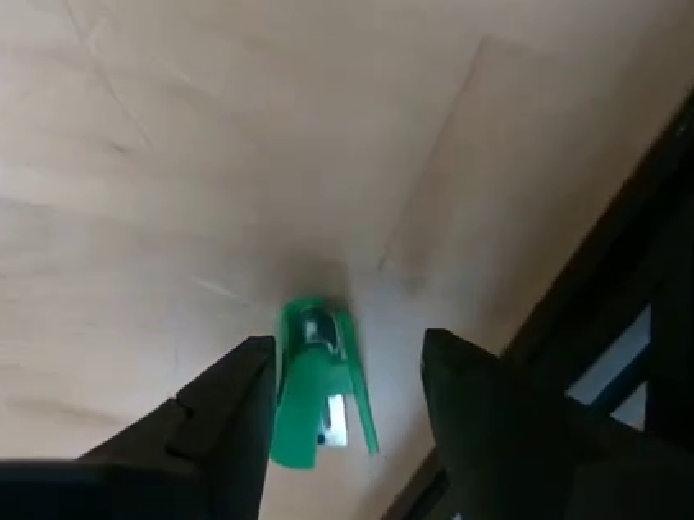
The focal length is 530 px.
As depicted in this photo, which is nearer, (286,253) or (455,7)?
(455,7)

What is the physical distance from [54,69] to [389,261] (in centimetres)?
6.1

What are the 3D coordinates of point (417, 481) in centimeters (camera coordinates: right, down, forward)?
(1.9, 6.0, 14.5)

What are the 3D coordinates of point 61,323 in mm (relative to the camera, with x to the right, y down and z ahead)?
(-57, 13, 100)

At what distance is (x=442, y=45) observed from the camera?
0.07 metres

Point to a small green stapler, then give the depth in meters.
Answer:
(315, 381), 0.101 meters

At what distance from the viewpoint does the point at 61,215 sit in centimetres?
8.4

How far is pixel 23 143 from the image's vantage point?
0.08 metres

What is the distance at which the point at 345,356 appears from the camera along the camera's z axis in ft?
0.34

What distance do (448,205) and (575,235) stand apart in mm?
24

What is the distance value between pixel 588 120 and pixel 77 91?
0.07 metres

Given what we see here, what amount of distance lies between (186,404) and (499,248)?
2.36 inches

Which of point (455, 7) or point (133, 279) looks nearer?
point (455, 7)

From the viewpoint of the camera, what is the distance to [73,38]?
0.221ft

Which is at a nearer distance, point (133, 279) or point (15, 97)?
point (15, 97)

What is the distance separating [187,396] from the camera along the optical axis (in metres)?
0.07

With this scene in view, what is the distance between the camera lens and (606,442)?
0.06 meters

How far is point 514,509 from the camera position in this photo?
73 mm
